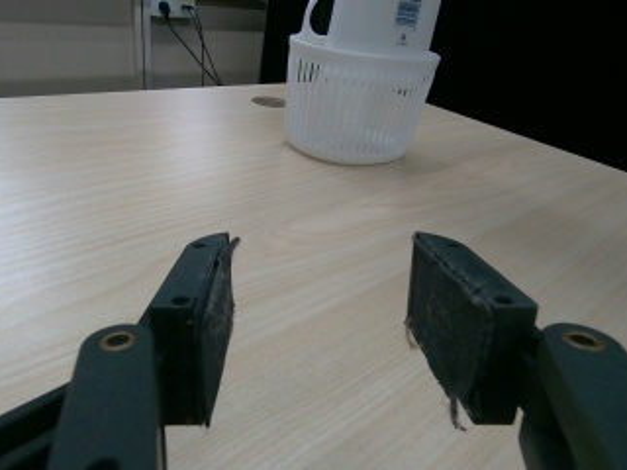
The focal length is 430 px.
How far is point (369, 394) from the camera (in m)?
0.17
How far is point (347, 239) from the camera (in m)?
0.28
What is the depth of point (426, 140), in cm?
48.8
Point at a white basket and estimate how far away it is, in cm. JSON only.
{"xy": [355, 102], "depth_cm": 34.9}
